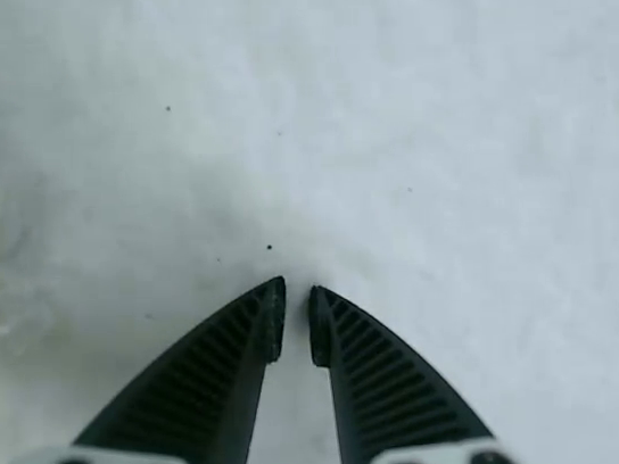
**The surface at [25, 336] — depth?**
approx. 14.1 cm

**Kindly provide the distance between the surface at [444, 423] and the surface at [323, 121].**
approx. 8.0 cm

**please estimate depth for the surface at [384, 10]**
approx. 12.9 cm

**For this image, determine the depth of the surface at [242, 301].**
approx. 12.3 cm

